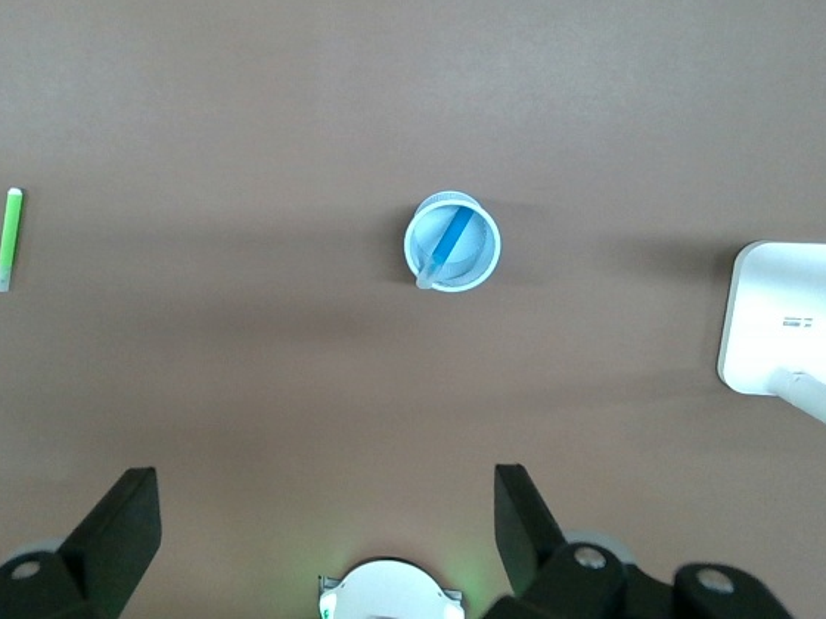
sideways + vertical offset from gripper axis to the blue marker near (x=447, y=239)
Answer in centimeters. right: 9.8 centimeters, up: 4.0 centimeters
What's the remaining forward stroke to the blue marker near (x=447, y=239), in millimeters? 416 millimeters
